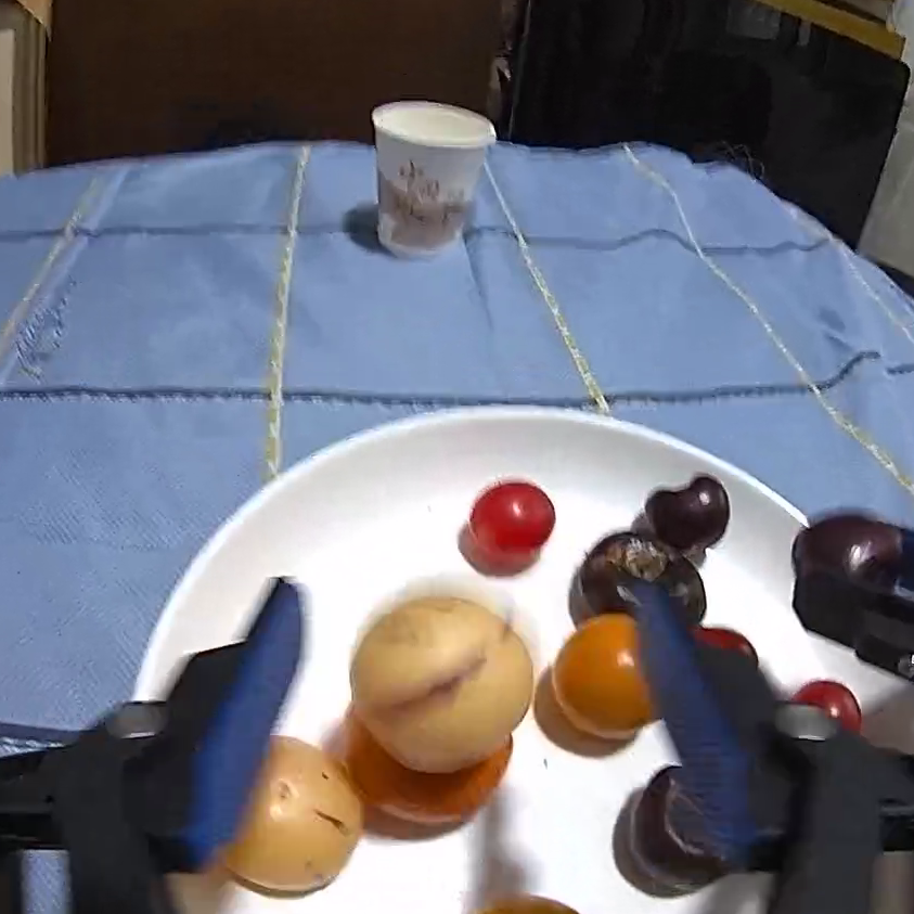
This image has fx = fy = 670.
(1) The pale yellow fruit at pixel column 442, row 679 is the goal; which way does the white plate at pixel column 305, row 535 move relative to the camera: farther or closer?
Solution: Closer
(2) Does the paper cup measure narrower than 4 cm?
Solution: No
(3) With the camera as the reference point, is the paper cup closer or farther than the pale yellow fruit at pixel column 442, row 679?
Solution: Farther
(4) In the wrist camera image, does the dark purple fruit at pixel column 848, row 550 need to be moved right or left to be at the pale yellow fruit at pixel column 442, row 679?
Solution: Left
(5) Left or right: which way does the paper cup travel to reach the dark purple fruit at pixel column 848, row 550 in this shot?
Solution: Right
